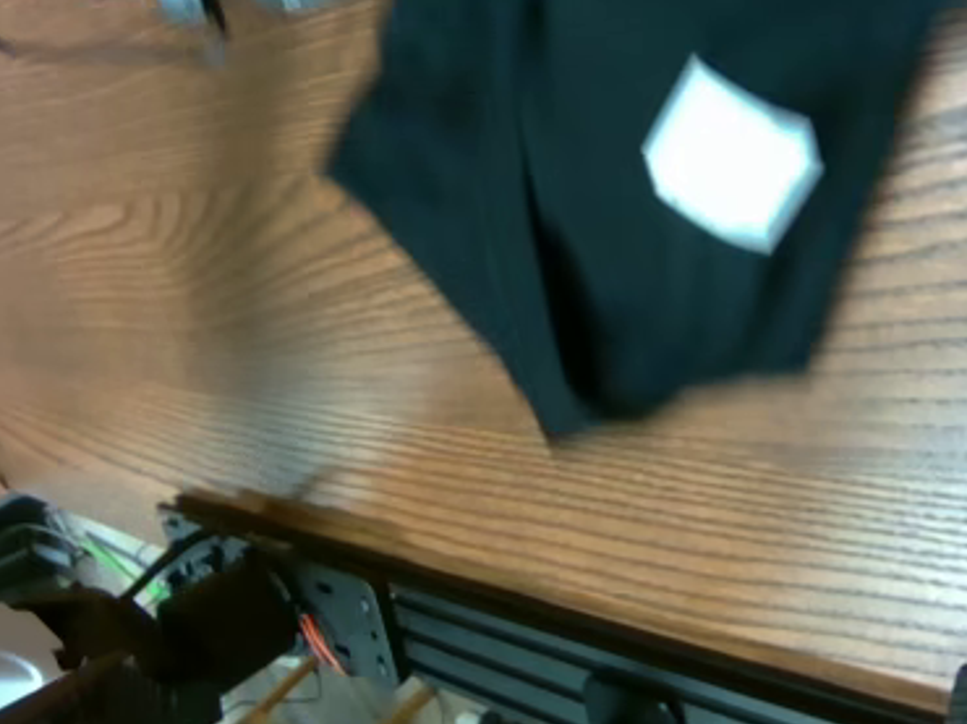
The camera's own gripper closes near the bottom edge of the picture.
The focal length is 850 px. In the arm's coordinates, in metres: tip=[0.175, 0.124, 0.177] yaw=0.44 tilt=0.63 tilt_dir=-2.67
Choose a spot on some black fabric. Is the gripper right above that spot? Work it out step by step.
Black fabric: pixel (550, 27)
Spot straight below the gripper: (964, 279)
Error right in the picture ≈ -0.141 m
Error up in the picture ≈ 0.061 m
Picture right, in the arm's axes = (cos(yaw), sin(yaw)) = (cos(0.44), sin(0.44)) = (0.905, 0.426)
Picture up, in the arm's axes = (-sin(yaw), cos(yaw)) = (-0.426, 0.905)
Move = error right × picture right + error up × picture up = -0.141 × (0.905, 0.426) + 0.061 × (-0.426, 0.905) = (-0.154, -0.005) m
Target = tip + move = (0.175, 0.124) + (-0.154, -0.005) = (0.021, 0.119) m
Length of the move = √((-0.154)² + (-0.005)²) = 0.154 m
Lined up (within 0.02 m)? 0.154 ≥ 0.02, so no
